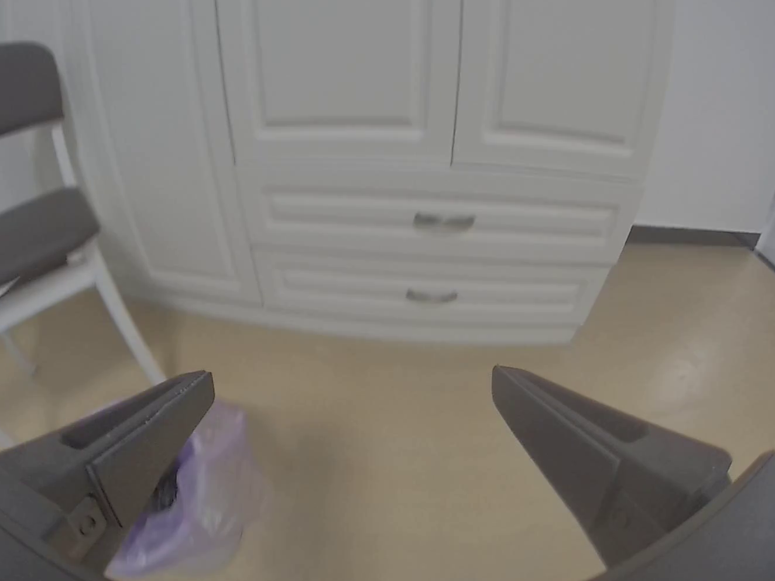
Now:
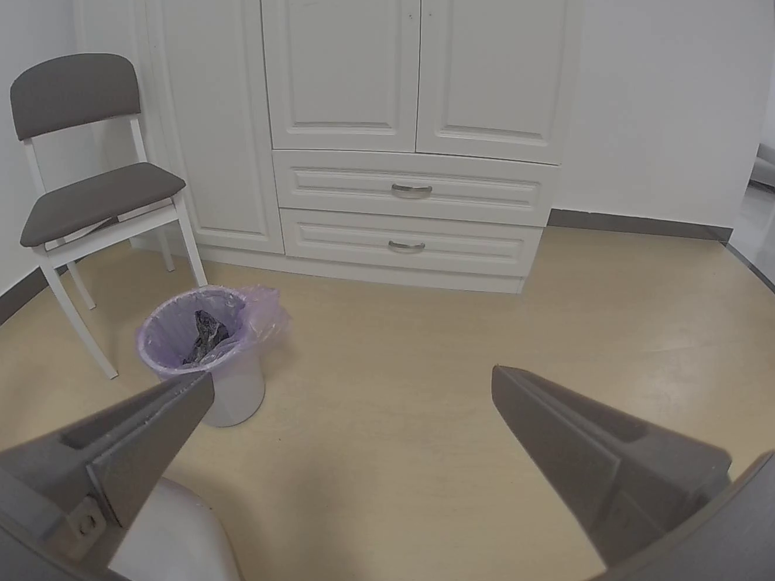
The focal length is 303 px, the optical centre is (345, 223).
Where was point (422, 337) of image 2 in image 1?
[456, 422]
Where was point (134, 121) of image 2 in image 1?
[57, 130]
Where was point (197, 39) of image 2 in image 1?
[129, 10]
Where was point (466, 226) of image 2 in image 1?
[516, 268]
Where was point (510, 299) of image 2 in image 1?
[559, 352]
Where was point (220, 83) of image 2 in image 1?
[160, 69]
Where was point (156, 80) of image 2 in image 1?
[83, 73]
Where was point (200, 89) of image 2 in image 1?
[134, 80]
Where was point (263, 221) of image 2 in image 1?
[230, 262]
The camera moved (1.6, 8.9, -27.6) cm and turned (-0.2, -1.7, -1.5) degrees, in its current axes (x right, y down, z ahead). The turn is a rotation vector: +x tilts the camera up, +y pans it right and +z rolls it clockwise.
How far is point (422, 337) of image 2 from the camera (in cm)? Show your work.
Match in image 1: (456, 422)
Lens distortion: too large to triangulate
Estimated depth ~ 79.0 cm
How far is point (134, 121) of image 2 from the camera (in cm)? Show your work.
Match in image 1: (57, 130)
Lens distortion: too large to triangulate
Estimated depth ~ 82.0 cm
